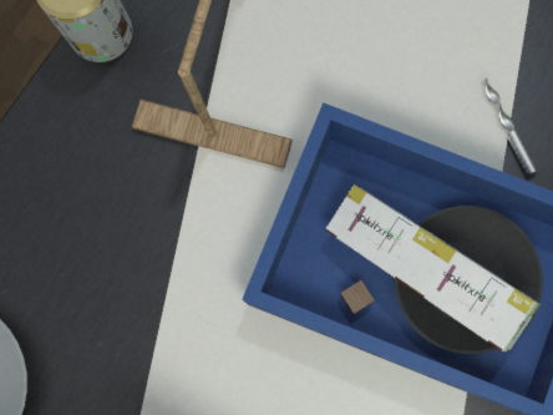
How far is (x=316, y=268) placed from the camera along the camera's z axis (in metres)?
0.859

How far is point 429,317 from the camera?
2.738ft

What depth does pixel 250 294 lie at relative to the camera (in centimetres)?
78.5

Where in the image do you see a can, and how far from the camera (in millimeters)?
(82, 5), 792 millimeters

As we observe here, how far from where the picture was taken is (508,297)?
29.38 inches

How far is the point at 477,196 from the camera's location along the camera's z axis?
862mm

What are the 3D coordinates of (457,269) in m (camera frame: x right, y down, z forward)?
(0.163, 0.056, 0.768)

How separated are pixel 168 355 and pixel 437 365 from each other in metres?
0.265

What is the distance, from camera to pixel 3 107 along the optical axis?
1.750 metres

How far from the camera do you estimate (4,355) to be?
84.8 centimetres

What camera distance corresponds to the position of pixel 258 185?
880 millimetres

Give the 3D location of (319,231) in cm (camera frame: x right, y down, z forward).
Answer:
(4.3, 2.4, 86.5)
